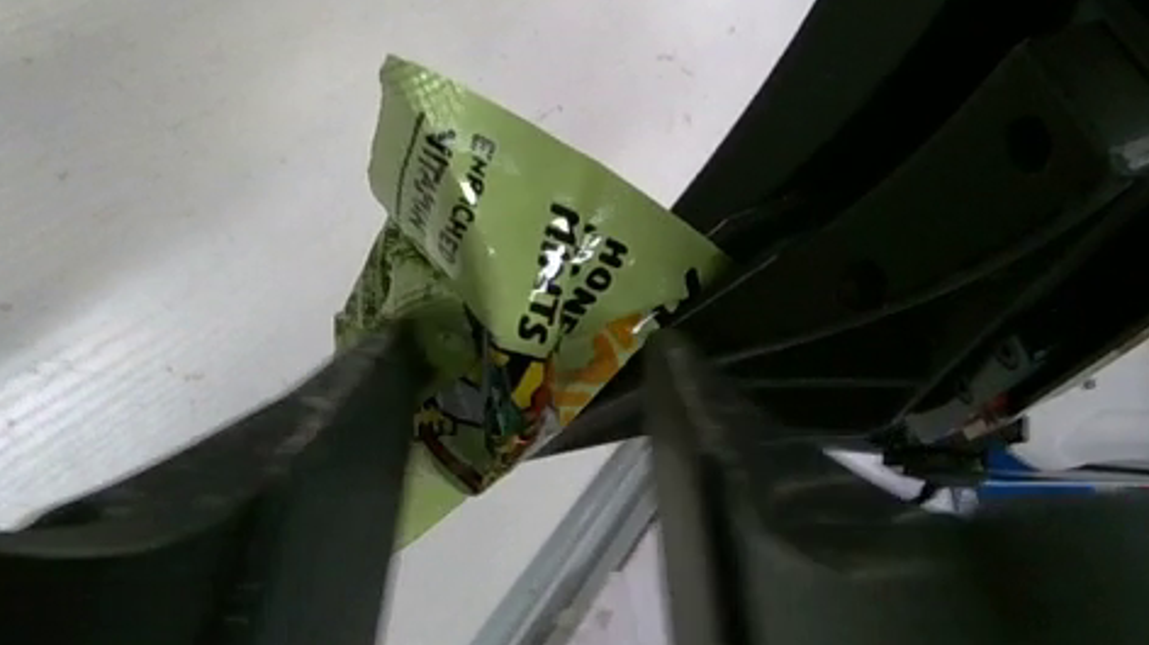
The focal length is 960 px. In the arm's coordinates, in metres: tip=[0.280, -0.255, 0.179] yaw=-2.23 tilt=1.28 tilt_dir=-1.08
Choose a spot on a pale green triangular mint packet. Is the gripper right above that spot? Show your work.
Pale green triangular mint packet: at (534, 268)
Where the gripper would land: (526, 347)
Error right in the picture: about -0.014 m
Error up in the picture: about 0.010 m
Picture right, in the arm's axes = (cos(yaw), sin(yaw)) = (cos(-2.23), sin(-2.23)) = (-0.612, -0.790)
Picture up, in the arm's axes = (-sin(yaw), cos(yaw)) = (0.790, -0.612)
Move = error right * picture right + error up * picture up = -0.014 * (-0.612, -0.790) + 0.010 * (0.790, -0.612) = (0.016, 0.005) m
Target = tip + move = (0.280, -0.255) + (0.016, 0.005) = (0.296, -0.250) m
Distance to move = sqrt(0.016^2 + 0.005^2) = 0.017 m
Lined up (within 0.02 m)? 0.017 < 0.02, so yes
